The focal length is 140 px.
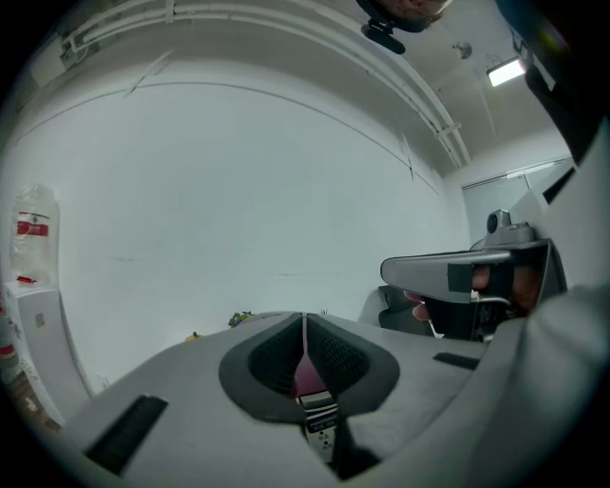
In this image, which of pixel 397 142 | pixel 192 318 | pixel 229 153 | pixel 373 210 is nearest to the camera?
pixel 192 318

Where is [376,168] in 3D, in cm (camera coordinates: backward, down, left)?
(-98.8, -59.0, -57.2)

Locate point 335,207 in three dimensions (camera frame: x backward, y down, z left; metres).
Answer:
(-0.779, -0.200, -0.177)

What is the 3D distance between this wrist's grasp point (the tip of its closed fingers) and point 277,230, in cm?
55.4

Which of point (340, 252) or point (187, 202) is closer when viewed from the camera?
point (187, 202)

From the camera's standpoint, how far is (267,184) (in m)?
0.637

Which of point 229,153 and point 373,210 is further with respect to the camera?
point 373,210

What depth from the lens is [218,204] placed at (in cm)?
54.3

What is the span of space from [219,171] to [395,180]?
130.5 cm

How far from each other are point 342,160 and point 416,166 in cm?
128.0

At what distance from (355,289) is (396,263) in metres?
0.758

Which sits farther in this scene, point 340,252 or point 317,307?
point 340,252

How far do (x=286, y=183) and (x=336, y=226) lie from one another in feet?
1.137

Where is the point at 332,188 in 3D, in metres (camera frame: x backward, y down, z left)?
(-0.782, -0.313, -0.159)

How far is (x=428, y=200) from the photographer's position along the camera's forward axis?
1.373 meters

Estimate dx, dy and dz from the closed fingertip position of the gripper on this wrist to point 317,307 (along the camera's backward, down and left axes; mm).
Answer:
(-561, 264, -59)

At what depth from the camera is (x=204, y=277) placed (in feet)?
1.622

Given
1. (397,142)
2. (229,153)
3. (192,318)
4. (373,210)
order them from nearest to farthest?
(192,318)
(229,153)
(373,210)
(397,142)

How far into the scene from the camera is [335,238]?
29.78 inches

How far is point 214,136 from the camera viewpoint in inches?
21.51

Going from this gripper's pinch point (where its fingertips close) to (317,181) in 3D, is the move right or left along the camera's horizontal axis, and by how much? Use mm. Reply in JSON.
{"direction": "right", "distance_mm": 66}

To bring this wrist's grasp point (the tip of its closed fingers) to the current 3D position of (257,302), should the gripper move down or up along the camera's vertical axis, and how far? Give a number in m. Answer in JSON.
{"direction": "down", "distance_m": 0.199}

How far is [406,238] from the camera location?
3.441 feet

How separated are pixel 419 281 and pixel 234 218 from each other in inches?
24.58

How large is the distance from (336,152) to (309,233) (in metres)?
0.597

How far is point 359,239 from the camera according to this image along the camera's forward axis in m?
0.825

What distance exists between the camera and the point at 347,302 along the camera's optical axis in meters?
0.744
